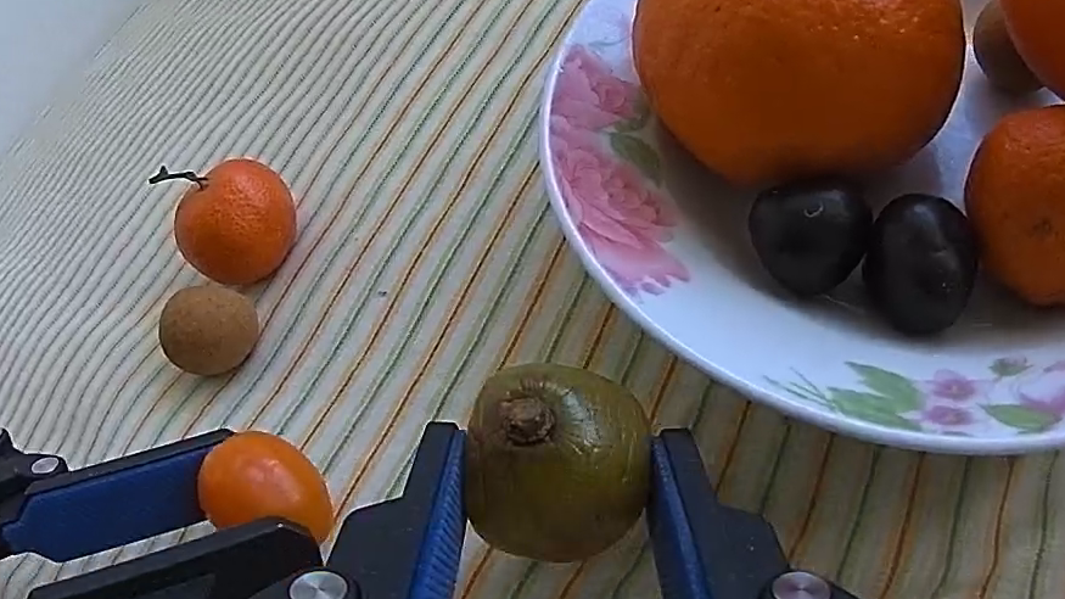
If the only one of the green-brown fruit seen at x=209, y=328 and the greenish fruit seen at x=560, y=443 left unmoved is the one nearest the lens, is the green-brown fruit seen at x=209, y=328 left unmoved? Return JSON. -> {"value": "no"}
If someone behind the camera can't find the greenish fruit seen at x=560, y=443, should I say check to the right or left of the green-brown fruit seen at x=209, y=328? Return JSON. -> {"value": "right"}
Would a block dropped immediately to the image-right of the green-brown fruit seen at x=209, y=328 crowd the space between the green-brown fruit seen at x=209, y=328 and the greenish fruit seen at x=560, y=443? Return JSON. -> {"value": "yes"}
